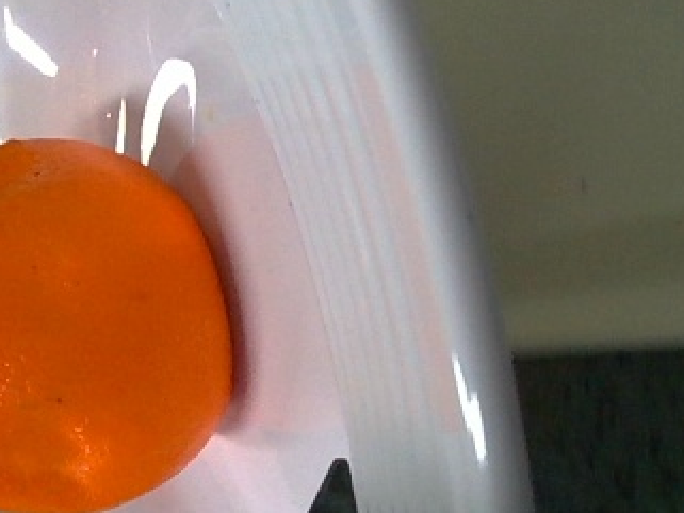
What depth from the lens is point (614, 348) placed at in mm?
152

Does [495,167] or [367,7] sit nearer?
[367,7]

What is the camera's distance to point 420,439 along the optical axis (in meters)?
0.07

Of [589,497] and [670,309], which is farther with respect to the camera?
[589,497]

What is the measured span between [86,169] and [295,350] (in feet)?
0.18

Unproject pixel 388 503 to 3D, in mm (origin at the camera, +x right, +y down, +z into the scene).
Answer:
(4, 21, 71)

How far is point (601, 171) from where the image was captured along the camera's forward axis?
14.6 centimetres

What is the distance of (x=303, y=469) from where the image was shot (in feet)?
0.51

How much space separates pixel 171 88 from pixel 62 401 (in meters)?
0.07

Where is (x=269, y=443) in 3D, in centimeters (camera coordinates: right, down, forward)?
(-1.4, 3.7, 16.5)

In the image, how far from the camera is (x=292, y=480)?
0.16m

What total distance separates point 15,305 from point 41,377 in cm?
1.3

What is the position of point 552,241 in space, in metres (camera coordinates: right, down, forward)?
(0.038, -0.003, 0.156)

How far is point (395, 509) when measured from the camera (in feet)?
0.23

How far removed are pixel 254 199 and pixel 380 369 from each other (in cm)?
9.1

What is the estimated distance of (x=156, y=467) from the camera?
0.503ft

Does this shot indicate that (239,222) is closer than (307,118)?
No

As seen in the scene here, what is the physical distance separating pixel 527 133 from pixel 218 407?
3.06 inches

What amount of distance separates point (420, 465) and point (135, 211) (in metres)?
0.11

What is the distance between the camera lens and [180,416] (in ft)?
0.50

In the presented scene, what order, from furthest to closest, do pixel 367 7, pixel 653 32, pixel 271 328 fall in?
1. pixel 271 328
2. pixel 653 32
3. pixel 367 7

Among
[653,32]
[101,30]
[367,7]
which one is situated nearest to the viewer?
[367,7]

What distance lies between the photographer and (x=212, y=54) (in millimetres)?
156
